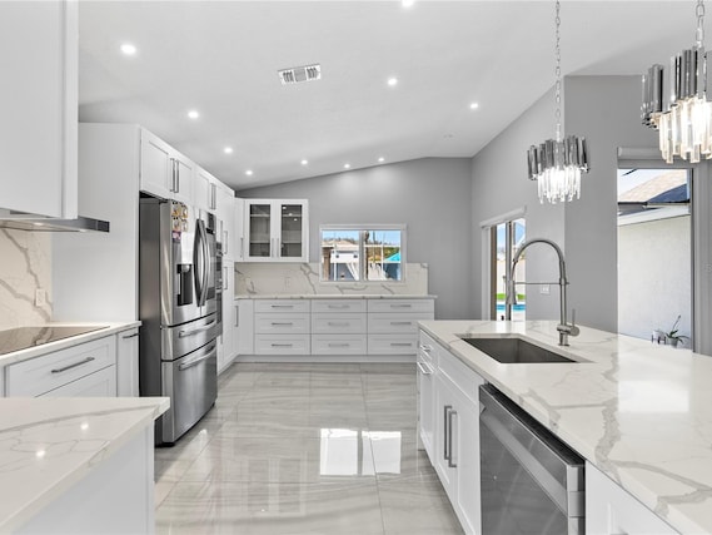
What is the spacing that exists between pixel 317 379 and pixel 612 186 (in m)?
3.49

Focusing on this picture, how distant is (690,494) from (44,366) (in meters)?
2.35

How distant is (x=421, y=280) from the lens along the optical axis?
6166 mm

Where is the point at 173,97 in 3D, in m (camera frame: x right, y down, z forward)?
(-1.38, -1.28, 3.11)

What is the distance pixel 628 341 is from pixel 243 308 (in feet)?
14.7

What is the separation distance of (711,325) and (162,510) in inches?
176

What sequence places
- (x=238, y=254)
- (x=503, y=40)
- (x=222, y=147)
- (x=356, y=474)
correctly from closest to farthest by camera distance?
1. (x=356, y=474)
2. (x=503, y=40)
3. (x=222, y=147)
4. (x=238, y=254)

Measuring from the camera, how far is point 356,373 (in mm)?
4977

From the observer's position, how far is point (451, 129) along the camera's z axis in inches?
196

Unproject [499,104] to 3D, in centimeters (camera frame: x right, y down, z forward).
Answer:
(144, -163, 419)

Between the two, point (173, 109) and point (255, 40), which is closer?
point (255, 40)

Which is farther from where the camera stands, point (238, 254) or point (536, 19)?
point (238, 254)

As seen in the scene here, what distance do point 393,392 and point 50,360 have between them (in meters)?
3.01

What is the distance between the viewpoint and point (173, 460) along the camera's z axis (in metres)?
2.67

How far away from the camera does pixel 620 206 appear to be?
3784 millimetres

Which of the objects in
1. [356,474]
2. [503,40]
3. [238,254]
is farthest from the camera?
[238,254]

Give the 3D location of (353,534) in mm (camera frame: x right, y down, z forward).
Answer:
(-13, 1254, 1955)

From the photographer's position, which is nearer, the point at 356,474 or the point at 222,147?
the point at 356,474

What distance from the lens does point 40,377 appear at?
1902 mm

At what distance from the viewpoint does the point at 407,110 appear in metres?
4.19

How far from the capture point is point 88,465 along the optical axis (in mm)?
726

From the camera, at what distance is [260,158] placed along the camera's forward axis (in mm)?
4899

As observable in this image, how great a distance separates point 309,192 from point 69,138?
16.8 feet
